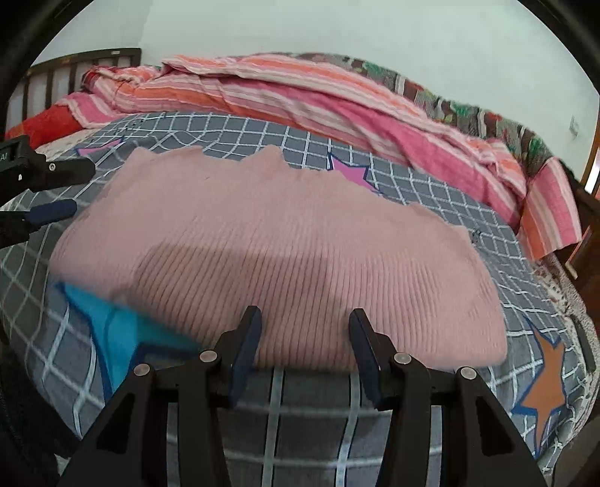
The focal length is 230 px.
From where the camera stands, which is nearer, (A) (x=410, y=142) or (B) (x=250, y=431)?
(B) (x=250, y=431)

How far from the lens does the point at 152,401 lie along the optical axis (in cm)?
5.2

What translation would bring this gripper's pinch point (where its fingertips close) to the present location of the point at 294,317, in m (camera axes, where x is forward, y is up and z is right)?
(-0.009, 0.004, -0.006)

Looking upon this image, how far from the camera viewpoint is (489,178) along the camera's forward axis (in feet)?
1.317

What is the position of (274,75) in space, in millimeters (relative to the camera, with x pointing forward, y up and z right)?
(400, 407, -67)

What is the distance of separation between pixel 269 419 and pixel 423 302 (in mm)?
111

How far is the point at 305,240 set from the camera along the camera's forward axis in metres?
0.153

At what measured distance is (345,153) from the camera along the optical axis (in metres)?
0.406

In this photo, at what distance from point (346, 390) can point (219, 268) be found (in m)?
0.101

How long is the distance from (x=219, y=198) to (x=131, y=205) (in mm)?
73

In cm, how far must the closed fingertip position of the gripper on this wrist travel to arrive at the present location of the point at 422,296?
7.3

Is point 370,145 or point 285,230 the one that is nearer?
point 285,230

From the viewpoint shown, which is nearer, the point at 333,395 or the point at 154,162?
the point at 333,395

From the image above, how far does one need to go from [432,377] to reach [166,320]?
12.8 cm

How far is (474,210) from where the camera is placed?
1.268 ft

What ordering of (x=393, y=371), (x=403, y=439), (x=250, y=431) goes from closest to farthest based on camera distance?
(x=403, y=439) < (x=393, y=371) < (x=250, y=431)

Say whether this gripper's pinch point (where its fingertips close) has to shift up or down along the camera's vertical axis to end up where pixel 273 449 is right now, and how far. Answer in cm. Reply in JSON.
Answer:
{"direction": "down", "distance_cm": 6.7}

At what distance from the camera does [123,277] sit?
0.103 meters

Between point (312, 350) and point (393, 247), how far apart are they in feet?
0.313

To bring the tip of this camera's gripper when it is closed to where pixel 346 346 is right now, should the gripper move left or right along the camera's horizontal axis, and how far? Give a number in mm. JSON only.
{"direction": "right", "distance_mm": 21}

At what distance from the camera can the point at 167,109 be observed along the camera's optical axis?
0.468 m

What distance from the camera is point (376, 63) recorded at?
1.584 feet

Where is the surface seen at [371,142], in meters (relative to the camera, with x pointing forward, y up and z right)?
(0.442, 0.244, 0.145)

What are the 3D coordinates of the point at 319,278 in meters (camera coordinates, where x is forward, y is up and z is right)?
(0.135, -0.013, 0.009)

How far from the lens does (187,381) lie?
61 millimetres

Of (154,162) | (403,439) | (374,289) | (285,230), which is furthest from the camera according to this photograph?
(154,162)

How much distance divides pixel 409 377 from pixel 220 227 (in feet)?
0.448
